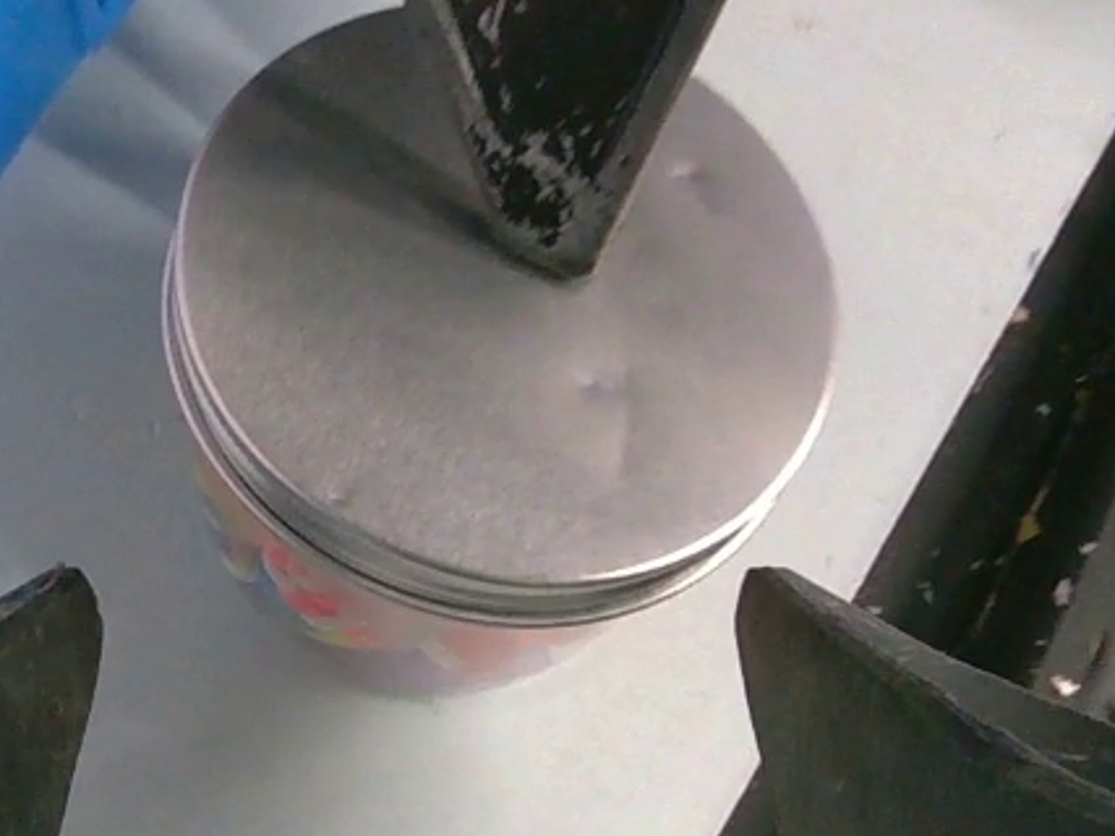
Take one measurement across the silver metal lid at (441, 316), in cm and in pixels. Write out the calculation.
Physical size ≈ 7.8 cm
Edges: (173, 253), (821, 407)
Size in the image = √((821 − 173)² + (407 − 253)²) = 666 px
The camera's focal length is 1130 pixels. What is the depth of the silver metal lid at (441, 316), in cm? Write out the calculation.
Distance = focal length × physical size ÷ size in the image = 1130 × 7.8 ÷ 666 = 13.2 cm
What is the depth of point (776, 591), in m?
0.134
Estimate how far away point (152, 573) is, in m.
0.180
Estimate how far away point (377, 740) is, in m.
0.176
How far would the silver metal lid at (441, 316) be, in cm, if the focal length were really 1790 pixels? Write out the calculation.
Distance = focal length × physical size ÷ size in the image = 1790 × 7.8 ÷ 666 = 21.0 cm
